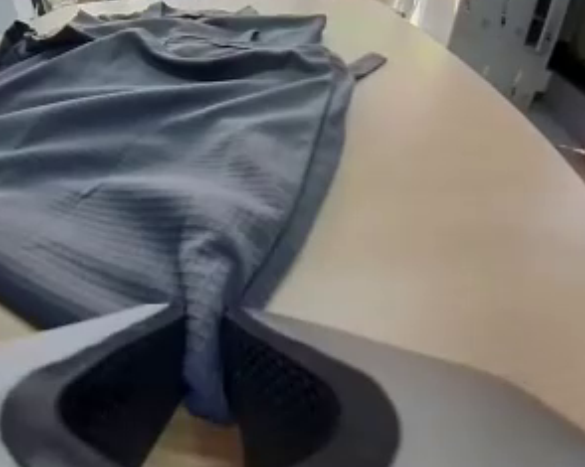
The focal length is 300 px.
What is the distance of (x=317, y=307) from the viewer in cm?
15.3

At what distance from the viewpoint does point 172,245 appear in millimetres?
136

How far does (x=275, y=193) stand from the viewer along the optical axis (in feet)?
0.520

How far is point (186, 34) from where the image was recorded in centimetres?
30.6

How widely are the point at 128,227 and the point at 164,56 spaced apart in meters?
0.193

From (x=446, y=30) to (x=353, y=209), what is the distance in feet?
6.970

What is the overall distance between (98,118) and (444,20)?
2.226 metres

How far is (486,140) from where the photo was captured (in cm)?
26.3

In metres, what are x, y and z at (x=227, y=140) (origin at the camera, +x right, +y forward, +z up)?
(-0.038, 0.174, 0.057)

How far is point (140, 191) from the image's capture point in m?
0.141

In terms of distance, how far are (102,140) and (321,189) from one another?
14.5cm

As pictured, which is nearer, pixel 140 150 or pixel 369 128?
pixel 140 150

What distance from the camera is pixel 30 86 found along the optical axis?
190 millimetres

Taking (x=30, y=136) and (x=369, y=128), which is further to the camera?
(x=369, y=128)

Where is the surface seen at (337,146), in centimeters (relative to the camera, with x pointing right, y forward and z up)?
(3.2, 20.4, 5.8)

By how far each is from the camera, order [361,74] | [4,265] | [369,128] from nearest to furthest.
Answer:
[4,265] < [369,128] < [361,74]

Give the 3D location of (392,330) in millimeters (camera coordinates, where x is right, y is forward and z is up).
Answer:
(51, 157, -49)

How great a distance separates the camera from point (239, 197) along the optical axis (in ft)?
0.494

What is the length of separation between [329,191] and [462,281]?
0.291 ft

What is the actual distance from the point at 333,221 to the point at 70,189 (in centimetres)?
14.8

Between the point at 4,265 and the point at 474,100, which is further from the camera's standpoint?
the point at 474,100

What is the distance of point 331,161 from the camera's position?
190 millimetres

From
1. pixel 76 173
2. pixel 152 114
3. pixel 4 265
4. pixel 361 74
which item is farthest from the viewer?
pixel 361 74
